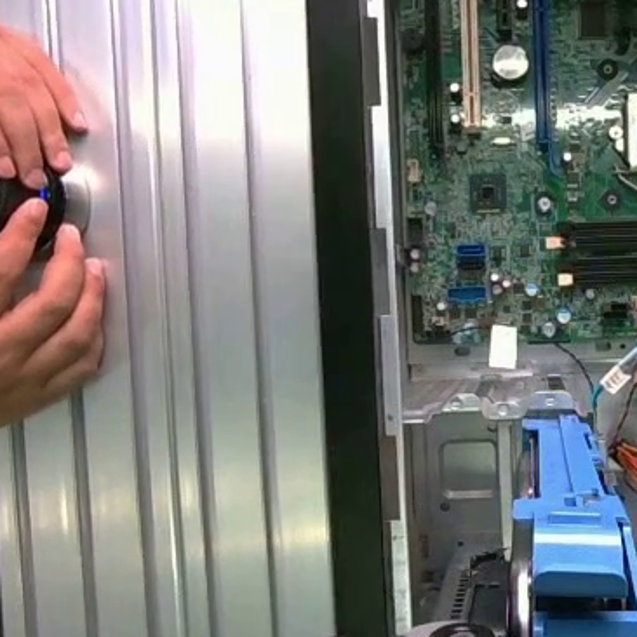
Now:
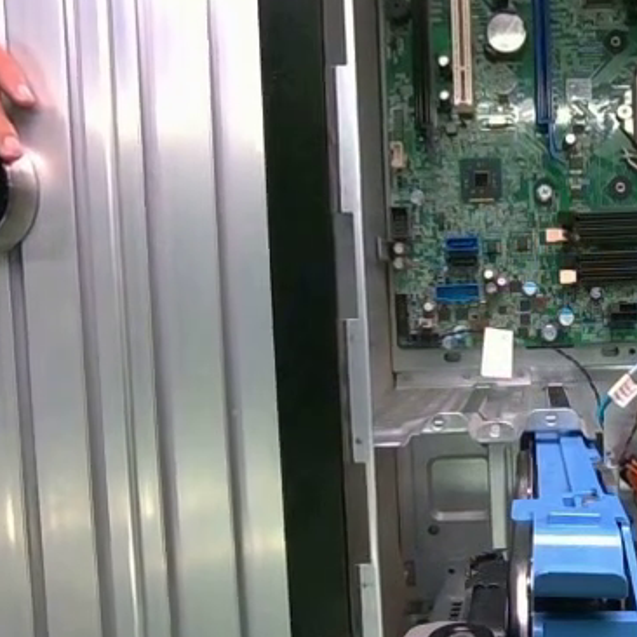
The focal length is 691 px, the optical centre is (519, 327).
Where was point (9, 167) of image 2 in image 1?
[64, 180]
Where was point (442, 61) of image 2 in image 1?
[453, 88]
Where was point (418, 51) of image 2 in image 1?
[431, 78]
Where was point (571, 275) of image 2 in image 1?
[568, 278]
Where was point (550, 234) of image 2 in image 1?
[550, 241]
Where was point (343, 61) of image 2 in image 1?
[378, 102]
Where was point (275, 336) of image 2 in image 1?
[322, 330]
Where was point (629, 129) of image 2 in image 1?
[619, 148]
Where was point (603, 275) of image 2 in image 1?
[596, 278]
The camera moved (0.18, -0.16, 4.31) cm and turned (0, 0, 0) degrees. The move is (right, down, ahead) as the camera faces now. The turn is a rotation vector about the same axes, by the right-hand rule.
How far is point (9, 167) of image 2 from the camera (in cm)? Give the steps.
Match in image 1: (64, 180)
Lens distortion: too large to triangulate
Depth ≈ 36.6 cm
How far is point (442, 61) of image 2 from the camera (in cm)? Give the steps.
Match in image 1: (453, 88)
Lens distortion: small
With the camera's turn undone = (453, 88) rotated by (0, 0, 0) degrees = (453, 88)
Disparity in y = 88 − 61 = 27 px
Pixels from centre = 88 − 327 = -239 px
Depth = (focal length × move down − pixels from centre × move ahead) / disparity = (691 × (-0.16) − (-239) × 4.31) / 27 = (-110.56 − (-1030.09)) / 27 = 919.53 / 27 = 34.1 cm
